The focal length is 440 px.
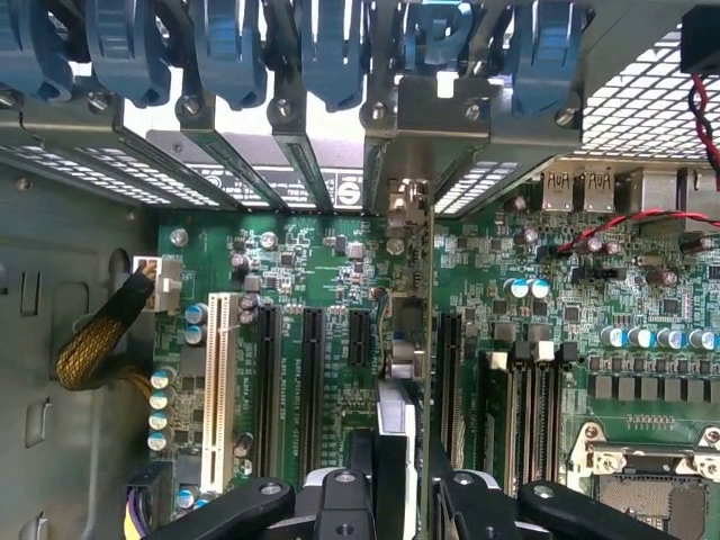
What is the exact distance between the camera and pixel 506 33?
0.09m

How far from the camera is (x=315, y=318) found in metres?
0.20

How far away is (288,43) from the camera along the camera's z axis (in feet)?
0.30

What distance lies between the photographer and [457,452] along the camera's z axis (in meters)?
0.20

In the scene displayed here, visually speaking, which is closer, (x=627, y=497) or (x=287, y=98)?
(x=287, y=98)

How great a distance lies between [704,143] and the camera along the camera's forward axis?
93 mm

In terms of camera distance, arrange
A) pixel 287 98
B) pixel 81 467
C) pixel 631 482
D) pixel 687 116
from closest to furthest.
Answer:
pixel 287 98
pixel 687 116
pixel 81 467
pixel 631 482

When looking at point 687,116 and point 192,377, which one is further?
point 192,377

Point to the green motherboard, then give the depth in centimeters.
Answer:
(303, 253), 20.7 centimeters

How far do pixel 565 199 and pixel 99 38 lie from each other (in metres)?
0.18

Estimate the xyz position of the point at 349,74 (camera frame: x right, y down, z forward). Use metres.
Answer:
(-0.002, -0.038, 0.085)

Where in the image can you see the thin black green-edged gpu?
(406, 336)

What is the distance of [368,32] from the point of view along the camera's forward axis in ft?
0.28

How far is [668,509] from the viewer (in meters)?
0.20

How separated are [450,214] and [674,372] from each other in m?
0.13

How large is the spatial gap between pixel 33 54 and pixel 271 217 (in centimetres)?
12.6

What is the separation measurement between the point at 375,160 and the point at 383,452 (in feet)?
0.26

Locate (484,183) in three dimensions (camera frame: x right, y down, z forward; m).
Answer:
(0.038, -0.028, 0.135)

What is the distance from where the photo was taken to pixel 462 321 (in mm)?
205
